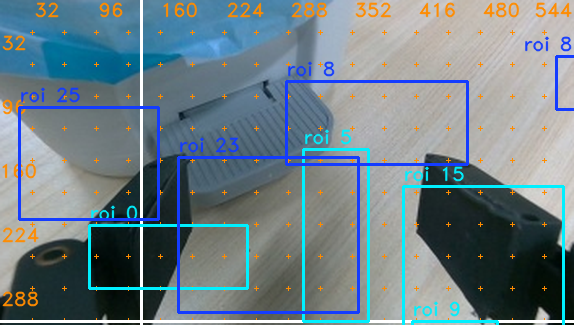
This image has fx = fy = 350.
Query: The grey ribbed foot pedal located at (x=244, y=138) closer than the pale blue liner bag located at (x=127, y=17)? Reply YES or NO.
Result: NO
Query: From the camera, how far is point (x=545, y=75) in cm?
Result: 20.9
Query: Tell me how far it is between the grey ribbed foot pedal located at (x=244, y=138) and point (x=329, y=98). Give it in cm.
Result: 7.2
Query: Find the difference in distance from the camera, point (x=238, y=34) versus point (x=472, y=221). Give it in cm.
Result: 2.8
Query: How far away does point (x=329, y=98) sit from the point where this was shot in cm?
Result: 19.5
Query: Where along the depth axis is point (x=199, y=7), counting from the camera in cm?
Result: 9.0
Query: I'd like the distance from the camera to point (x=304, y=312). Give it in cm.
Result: 13.4
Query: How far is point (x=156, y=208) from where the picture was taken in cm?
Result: 7.3
